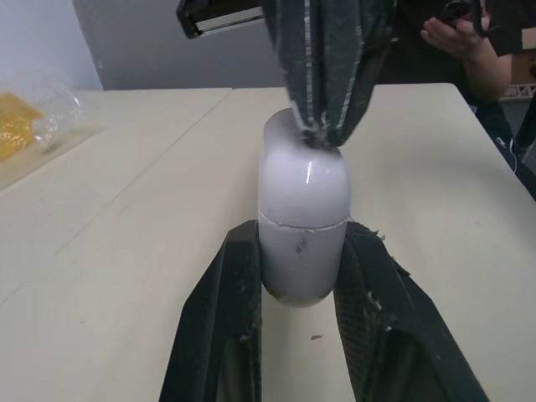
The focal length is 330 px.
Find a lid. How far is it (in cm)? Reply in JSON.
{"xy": [303, 180], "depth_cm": 6.6}
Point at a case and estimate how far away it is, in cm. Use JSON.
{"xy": [301, 226], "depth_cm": 6.7}
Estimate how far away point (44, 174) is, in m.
0.400
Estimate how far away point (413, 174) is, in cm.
31.6
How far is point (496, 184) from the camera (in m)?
0.293
